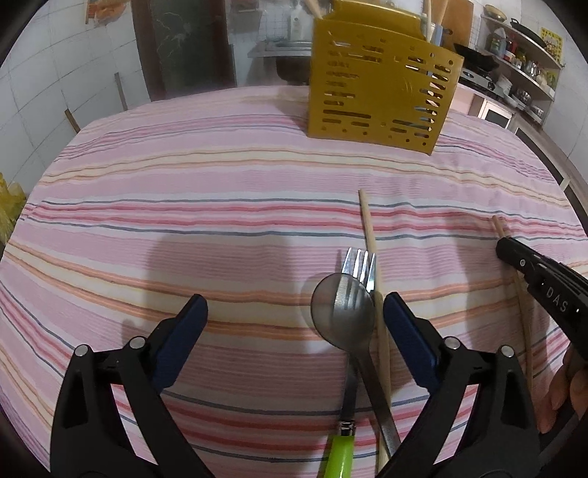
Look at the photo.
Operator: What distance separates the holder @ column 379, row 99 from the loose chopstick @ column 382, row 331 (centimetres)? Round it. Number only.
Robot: 20
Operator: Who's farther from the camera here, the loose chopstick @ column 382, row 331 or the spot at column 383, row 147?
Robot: spot at column 383, row 147
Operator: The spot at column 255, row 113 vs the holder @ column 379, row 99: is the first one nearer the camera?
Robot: No.
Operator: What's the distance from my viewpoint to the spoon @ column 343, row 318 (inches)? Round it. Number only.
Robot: 4
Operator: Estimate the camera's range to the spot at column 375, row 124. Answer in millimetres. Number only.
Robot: 208
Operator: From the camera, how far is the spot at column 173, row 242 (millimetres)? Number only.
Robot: 145
